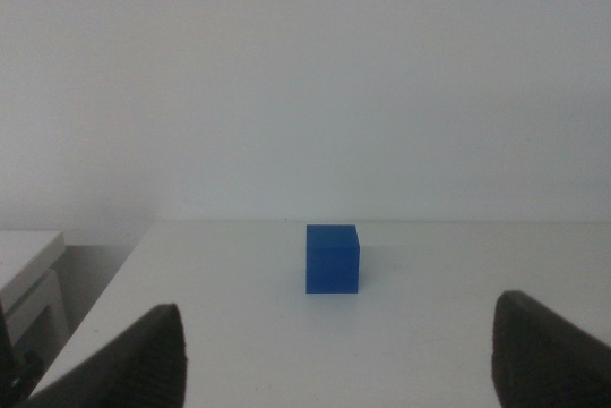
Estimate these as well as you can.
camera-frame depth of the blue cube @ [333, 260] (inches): 19
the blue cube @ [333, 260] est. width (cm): 5
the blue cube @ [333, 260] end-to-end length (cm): 7
